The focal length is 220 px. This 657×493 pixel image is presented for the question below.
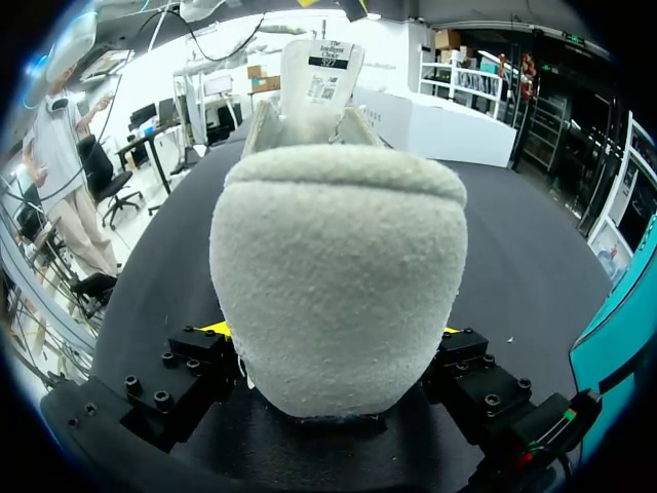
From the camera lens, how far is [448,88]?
3.14 metres

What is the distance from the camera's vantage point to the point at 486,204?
23.7cm

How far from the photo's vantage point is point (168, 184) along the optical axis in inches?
58.28

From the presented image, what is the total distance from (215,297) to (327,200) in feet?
0.46

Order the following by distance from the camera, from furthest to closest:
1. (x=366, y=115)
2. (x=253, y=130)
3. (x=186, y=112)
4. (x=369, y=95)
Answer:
1. (x=186, y=112)
2. (x=366, y=115)
3. (x=369, y=95)
4. (x=253, y=130)

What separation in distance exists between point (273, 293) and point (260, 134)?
0.08m

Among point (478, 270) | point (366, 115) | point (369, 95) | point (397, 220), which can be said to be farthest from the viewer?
point (366, 115)

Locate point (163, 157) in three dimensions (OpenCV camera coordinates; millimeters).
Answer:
(-1808, -918, 1712)

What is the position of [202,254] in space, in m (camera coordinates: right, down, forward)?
(-0.118, 0.011, 0.177)

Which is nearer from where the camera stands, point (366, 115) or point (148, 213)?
point (366, 115)

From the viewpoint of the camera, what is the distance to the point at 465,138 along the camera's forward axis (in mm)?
311

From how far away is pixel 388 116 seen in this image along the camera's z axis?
359mm

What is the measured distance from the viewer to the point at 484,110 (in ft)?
8.72

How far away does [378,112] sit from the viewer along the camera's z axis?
402mm

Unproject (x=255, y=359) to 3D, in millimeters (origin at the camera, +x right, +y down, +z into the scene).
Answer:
(-24, 38, 60)

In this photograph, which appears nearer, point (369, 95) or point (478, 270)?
point (478, 270)

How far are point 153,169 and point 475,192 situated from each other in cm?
368.8

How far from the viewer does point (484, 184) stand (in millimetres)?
282

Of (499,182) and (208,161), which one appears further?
(208,161)

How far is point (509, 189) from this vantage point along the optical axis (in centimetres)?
28.0

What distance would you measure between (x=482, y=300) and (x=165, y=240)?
12.29 inches

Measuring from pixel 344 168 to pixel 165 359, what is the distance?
3.52 inches

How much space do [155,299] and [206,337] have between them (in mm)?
123
